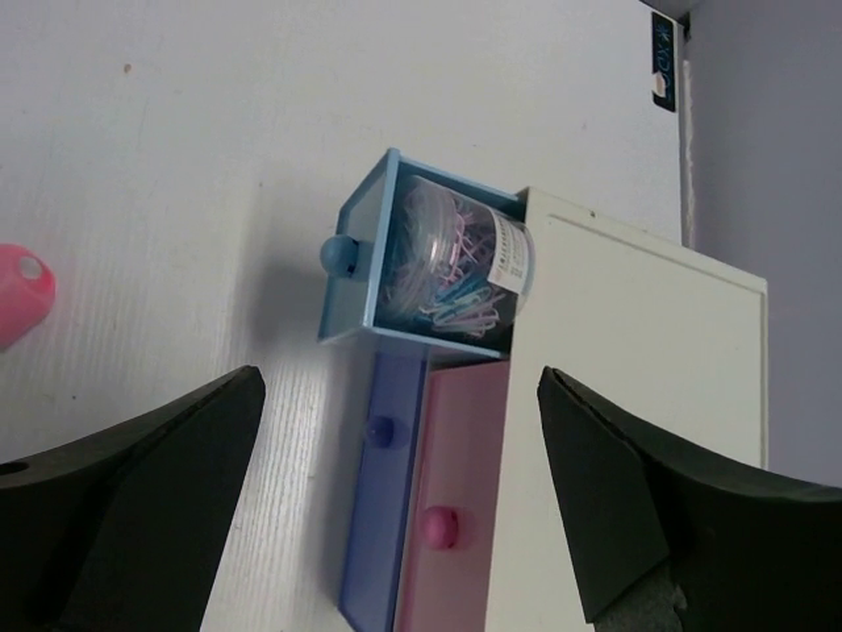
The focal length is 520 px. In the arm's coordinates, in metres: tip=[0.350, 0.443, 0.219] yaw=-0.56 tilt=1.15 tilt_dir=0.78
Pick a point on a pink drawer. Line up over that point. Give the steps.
Pink drawer: at (451, 527)
Where the gripper would land: (267, 405)
Gap right in the picture ~ 0.058 m
Gap up in the picture ~ -0.055 m
Picture right, in the arm's axes = (cos(yaw), sin(yaw)) = (cos(-0.56), sin(-0.56)) = (0.847, -0.531)
Picture up, in the arm's axes = (-sin(yaw), cos(yaw)) = (0.531, 0.847)
Move = gap right * picture right + gap up * picture up = 0.058 * (0.847, -0.531) + (-0.055) * (0.531, 0.847) = (0.020, -0.077) m
Target = tip + move = (0.350, 0.443) + (0.020, -0.077) = (0.370, 0.366) m
Length of the move = sqrt(0.020**2 + (-0.077)**2) = 0.080 m
Lined up before moving (within 0.02 m)? 0.080 >= 0.02, so no
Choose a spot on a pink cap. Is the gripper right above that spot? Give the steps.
Pink cap: at (28, 282)
Where the gripper would land: (267, 405)
Gap right in the picture ~ -0.125 m
Gap up in the picture ~ 0.054 m
Picture right, in the arm's axes = (cos(yaw), sin(yaw)) = (cos(-0.56), sin(-0.56)) = (0.847, -0.531)
Picture up, in the arm's axes = (-sin(yaw), cos(yaw)) = (0.531, 0.847)
Move = gap right * picture right + gap up * picture up = -0.125 * (0.847, -0.531) + 0.054 * (0.531, 0.847) = (-0.077, 0.112) m
Target = tip + move = (0.350, 0.443) + (-0.077, 0.112) = (0.273, 0.555) m
Length of the move = sqrt((-0.077)**2 + 0.112**2) = 0.136 m
Lined up (within 0.02 m)? 0.136 >= 0.02, so no
